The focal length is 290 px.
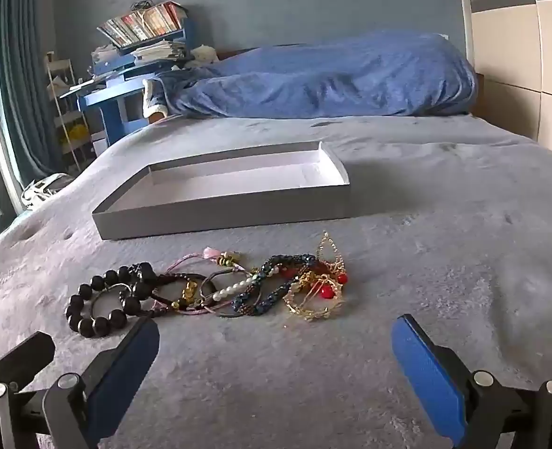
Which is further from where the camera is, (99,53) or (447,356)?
(99,53)

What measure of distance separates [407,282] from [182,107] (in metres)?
1.16

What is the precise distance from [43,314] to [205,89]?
112.2 centimetres

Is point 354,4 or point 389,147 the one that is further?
point 354,4

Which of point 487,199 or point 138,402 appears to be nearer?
point 138,402

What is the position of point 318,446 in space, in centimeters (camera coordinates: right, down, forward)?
(2.0, 10.0, 10.2)

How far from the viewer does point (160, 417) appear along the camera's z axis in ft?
0.39

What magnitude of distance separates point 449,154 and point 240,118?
0.79m

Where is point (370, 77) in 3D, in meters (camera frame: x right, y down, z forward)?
(0.376, -0.589, 1.007)

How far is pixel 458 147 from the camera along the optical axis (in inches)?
20.56

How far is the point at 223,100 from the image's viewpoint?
1096 mm

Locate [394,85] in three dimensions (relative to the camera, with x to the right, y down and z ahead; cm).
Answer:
(44.7, -53.0, 94.0)

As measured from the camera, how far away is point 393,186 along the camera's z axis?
0.36 meters

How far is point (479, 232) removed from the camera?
9.48 inches

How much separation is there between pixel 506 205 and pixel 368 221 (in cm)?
20.2

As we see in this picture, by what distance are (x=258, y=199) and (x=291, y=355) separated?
16.4 cm

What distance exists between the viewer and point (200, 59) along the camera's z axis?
1600 millimetres

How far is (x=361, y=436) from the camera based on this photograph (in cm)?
10.3

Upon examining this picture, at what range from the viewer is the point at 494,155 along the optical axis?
1.521ft

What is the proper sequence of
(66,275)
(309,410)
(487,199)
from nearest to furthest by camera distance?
1. (309,410)
2. (66,275)
3. (487,199)

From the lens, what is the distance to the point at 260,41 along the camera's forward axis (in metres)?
1.62

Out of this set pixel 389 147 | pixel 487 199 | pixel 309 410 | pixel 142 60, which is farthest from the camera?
pixel 142 60

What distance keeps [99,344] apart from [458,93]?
1.19m
